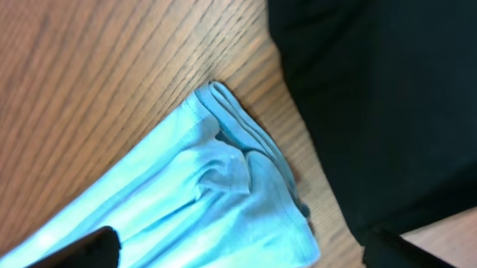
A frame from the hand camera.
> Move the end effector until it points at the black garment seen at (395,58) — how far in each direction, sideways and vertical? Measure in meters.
0.103 metres right and 0.049 metres up.
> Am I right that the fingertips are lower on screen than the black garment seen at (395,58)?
Yes.
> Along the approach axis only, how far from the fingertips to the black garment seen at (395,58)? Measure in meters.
0.115 metres.
